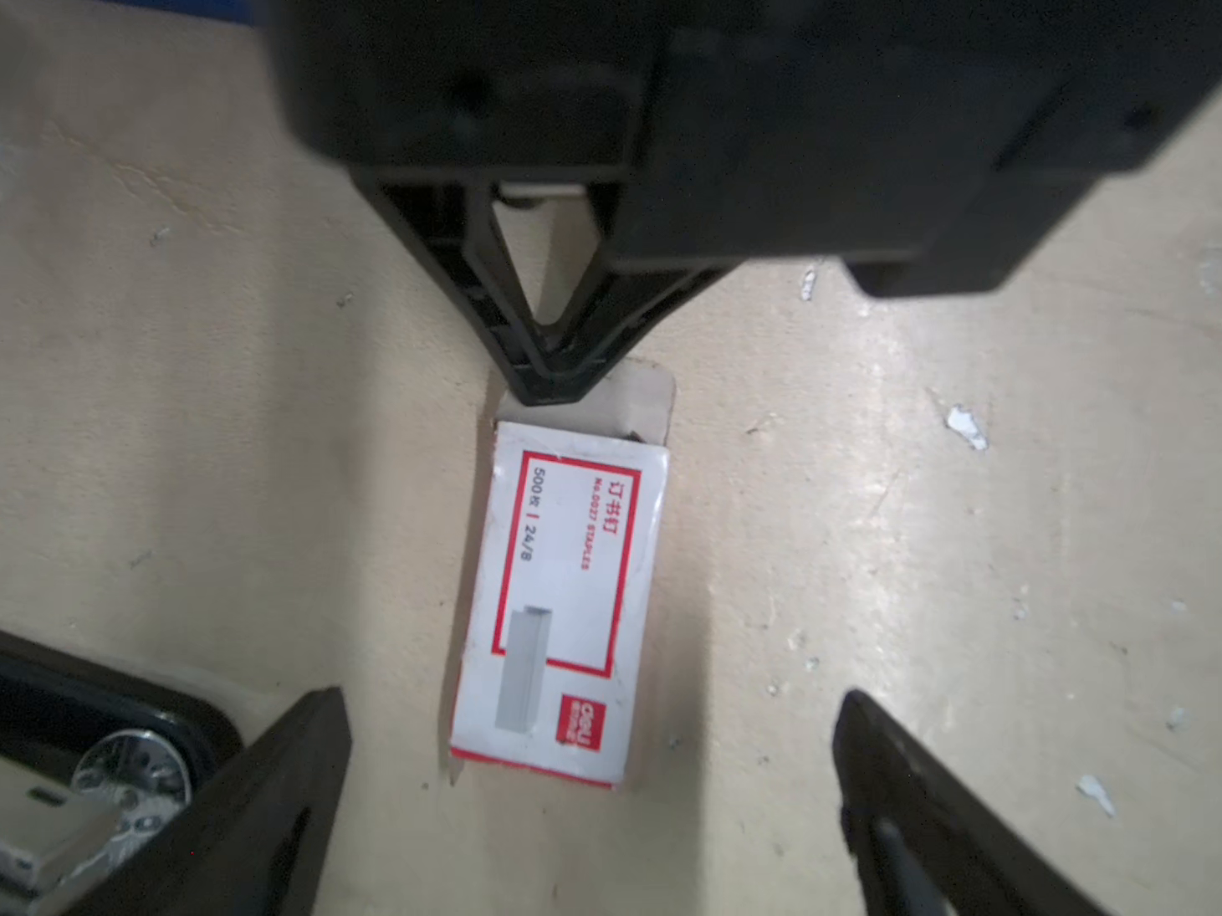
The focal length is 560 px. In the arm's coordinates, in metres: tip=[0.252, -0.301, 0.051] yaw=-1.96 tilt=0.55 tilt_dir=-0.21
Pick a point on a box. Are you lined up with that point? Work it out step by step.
Box: at (545, 693)
Spot straight below the gripper: (593, 658)
Offset right in the image ≈ -0.011 m
Offset up in the image ≈ -0.007 m
Image right, in the arm's axes = (cos(yaw), sin(yaw)) = (cos(-1.96), sin(-1.96)) = (-0.379, -0.925)
Image up, in the arm's axes = (-sin(yaw), cos(yaw)) = (0.925, -0.379)
Move = offset right * image right + offset up * image up = -0.011 * (-0.379, -0.925) + (-0.007) * (0.925, -0.379) = (-0.002, 0.013) m
New position = tip + move = (0.252, -0.301) + (-0.002, 0.013) = (0.250, -0.288) m
Distance to move = sqrt((-0.002)^2 + 0.013^2) = 0.013 m
Lined up (within 0.02 m)? 0.013 < 0.02, so yes
